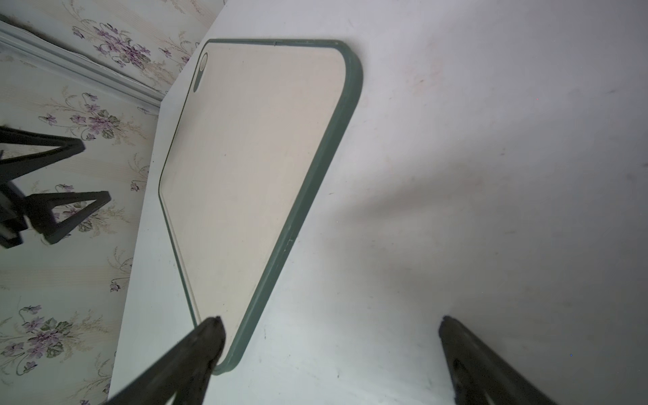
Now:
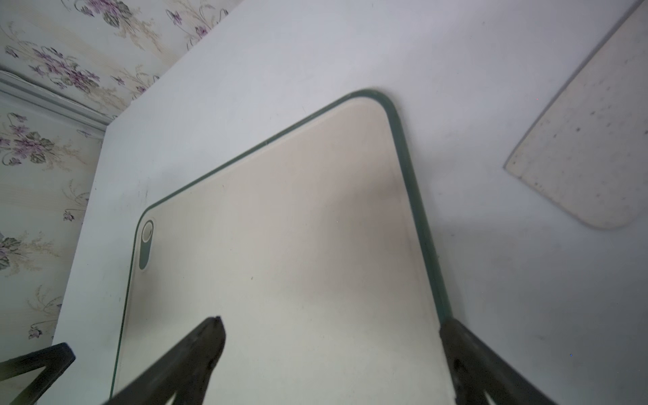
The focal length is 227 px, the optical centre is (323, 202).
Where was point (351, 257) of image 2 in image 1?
[427, 214]
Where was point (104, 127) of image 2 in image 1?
[159, 103]
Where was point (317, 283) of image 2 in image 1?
[373, 252]
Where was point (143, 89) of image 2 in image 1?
[187, 59]
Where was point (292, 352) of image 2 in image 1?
[337, 340]
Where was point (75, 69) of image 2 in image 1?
[129, 44]
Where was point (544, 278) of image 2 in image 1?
out of view
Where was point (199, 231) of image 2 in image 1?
[234, 192]
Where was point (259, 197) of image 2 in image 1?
[296, 146]
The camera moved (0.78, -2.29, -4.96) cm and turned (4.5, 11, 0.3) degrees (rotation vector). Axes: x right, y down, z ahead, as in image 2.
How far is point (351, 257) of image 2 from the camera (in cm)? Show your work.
Match in image 1: (427, 214)
Lens distortion: small
Corrected for the turn = (427, 214) rotated by (-4.5, -11, -0.3) degrees = (379, 230)
Parallax in x = 379 - 351 = 28 px
Pixels from centre = 379 - 323 = 56 px
Depth = (focal length × move right - pixels from centre × move ahead) / parallax = (227 × 0.78 - 56 × (-4.96)) / 28 = (177.06 - (-277.76)) / 28 = 454.82 / 28 = 16.2 cm
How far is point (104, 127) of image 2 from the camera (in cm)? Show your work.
Match in image 1: (159, 103)
Lens distortion: small, but non-square pixels can throw off triangulation
Depth ≈ 61.5 cm
